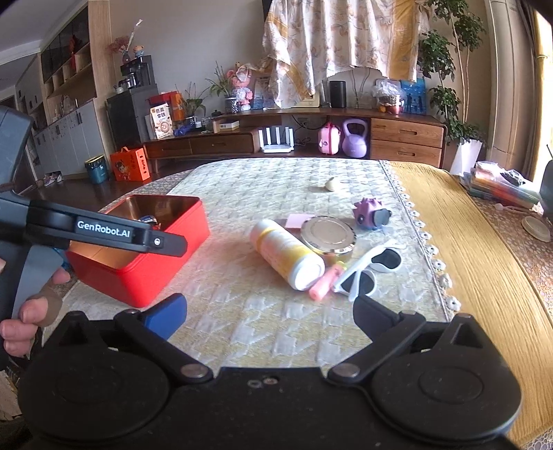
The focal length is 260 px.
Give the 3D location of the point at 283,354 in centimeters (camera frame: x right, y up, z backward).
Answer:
(1.2, -11.2, -22.6)

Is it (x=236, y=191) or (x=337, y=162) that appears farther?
(x=337, y=162)

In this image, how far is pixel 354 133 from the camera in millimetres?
1615

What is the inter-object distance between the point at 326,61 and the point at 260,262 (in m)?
1.733

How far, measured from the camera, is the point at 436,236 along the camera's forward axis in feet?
1.150

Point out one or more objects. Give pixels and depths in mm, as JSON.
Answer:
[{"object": "red tin box", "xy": [162, 269], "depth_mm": 314}, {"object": "round metal tin", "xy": [328, 233], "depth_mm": 332}, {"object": "pink tube", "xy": [326, 279], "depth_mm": 284}, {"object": "purple toy", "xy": [371, 213], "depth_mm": 356}]

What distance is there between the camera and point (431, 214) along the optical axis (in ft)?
1.327

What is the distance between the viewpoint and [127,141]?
222.6 cm

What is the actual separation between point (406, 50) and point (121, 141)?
107.13 inches

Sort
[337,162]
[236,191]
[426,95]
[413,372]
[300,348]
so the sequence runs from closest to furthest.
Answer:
[413,372] → [300,348] → [236,191] → [337,162] → [426,95]

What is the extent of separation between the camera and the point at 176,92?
6.812 feet

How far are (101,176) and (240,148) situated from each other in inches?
71.06

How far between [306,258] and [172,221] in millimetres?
278

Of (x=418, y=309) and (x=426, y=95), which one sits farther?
(x=426, y=95)

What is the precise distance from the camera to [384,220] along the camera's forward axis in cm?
35.8

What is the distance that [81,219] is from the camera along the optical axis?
11.9cm

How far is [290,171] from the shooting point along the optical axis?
24.47 inches

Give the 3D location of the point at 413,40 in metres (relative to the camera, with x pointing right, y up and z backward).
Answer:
(0.968, 1.327, -1.161)
